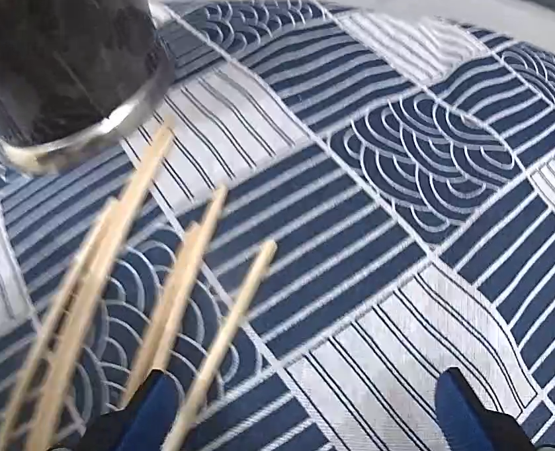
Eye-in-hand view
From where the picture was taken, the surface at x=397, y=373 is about 5.1 inches away.
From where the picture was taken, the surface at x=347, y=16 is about 9.3 inches away.
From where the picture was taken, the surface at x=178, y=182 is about 6.8 inches away.
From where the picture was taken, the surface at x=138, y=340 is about 5.5 inches away.
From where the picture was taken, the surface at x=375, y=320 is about 5.5 inches away.
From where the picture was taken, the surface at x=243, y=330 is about 5.5 inches away.
